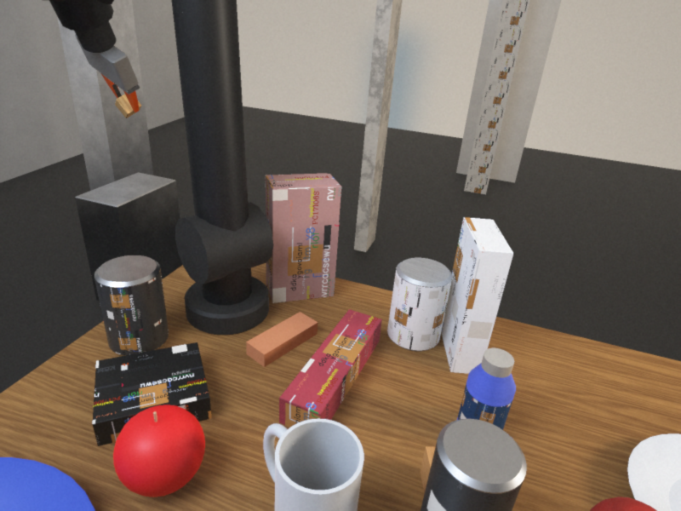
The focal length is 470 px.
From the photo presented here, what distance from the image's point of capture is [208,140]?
54.2cm

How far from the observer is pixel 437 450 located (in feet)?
1.158

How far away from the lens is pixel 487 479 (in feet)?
1.074

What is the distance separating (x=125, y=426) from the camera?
420mm

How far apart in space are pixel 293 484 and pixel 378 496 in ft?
0.489

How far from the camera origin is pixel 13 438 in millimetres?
472

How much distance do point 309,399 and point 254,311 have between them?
18.7cm

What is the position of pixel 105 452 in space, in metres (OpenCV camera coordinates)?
(-0.234, 0.197, 0.465)

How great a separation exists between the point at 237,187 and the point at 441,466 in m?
0.392

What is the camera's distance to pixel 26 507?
400 millimetres

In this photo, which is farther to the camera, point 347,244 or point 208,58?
point 347,244

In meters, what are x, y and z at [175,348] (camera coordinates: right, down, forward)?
(-0.198, 0.112, 0.560)

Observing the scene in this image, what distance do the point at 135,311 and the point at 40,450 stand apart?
0.167 metres

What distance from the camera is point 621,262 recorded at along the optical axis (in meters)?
2.381

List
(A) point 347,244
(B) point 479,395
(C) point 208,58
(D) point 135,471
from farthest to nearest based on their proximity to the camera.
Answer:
(A) point 347,244
(C) point 208,58
(B) point 479,395
(D) point 135,471

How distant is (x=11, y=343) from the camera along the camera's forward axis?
1.535 meters

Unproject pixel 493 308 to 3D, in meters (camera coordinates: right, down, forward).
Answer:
(0.182, 0.063, 0.556)

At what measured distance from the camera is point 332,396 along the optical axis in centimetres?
50.2

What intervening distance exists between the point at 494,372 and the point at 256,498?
10.12 inches

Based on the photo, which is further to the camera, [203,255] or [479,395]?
[203,255]

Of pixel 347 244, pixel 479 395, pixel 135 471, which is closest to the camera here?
pixel 135 471

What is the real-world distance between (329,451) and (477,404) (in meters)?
0.171
